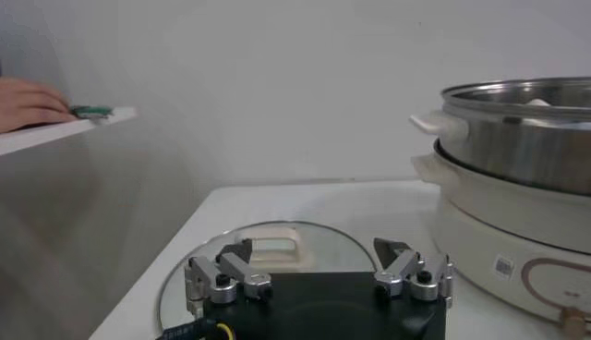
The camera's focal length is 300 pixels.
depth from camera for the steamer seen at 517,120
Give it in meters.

The steamer seen at 517,120 sits about 0.266 meters away.

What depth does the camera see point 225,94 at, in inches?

25.9 inches from the camera.

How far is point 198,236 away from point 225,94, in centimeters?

Straight line: 31.1 centimeters.

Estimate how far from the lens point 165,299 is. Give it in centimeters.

That's 37.2 centimeters.

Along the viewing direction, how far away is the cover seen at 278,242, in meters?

0.383 meters from the camera.

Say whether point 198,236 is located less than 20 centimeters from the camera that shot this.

No

